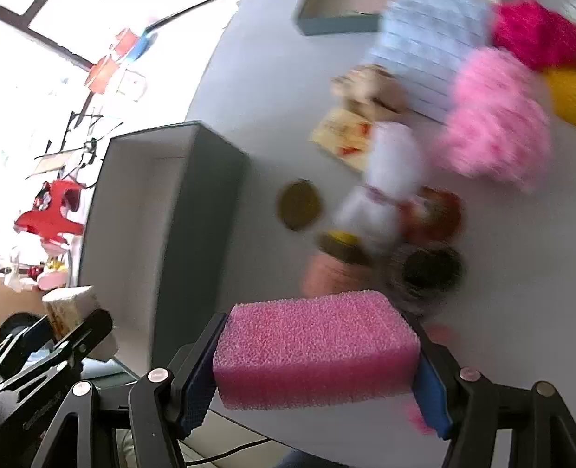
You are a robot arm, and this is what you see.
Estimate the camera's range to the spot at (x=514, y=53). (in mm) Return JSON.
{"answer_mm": 200}
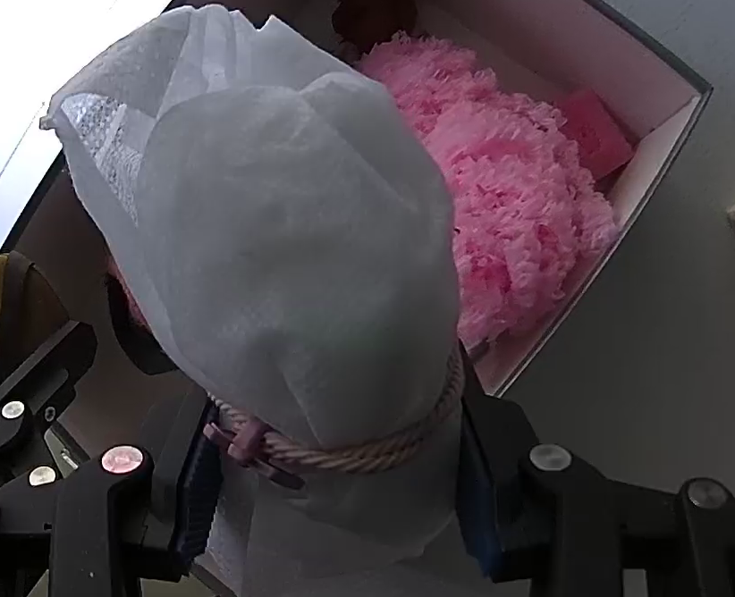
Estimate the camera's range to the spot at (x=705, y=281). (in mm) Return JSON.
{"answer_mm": 260}
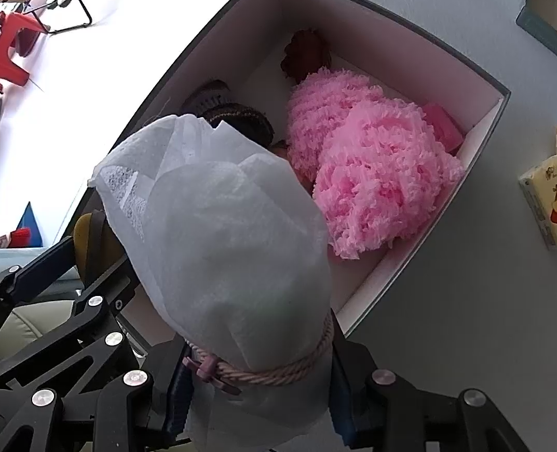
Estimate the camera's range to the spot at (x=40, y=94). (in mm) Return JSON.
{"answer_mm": 1117}
